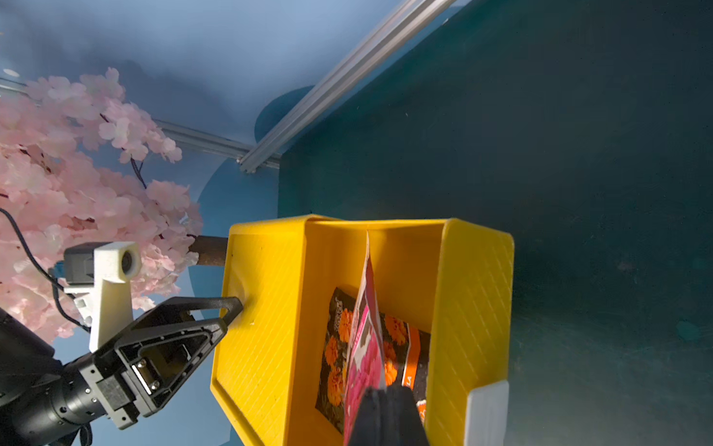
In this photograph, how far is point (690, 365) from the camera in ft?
0.716

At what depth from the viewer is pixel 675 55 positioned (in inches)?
9.76

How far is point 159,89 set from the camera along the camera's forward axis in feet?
2.224

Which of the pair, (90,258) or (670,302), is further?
(90,258)

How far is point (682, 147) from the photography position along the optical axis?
0.237m

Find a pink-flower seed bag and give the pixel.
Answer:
(366, 348)

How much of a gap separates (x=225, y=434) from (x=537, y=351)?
797 mm

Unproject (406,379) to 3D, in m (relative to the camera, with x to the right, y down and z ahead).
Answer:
(0.035, 0.100, 0.221)

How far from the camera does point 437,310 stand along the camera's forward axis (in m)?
0.144

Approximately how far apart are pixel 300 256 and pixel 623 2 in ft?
1.165

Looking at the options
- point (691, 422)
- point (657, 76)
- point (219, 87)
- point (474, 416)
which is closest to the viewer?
point (474, 416)

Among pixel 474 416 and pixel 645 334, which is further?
pixel 645 334

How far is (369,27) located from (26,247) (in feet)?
1.658

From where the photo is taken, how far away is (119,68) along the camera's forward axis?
0.620m

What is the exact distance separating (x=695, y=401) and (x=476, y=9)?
438 mm

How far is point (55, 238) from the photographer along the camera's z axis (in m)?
0.392

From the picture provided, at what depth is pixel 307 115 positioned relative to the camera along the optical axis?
64.8 cm

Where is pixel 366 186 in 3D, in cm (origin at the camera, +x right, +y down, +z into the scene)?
(1.9, -6.0, 57.1)
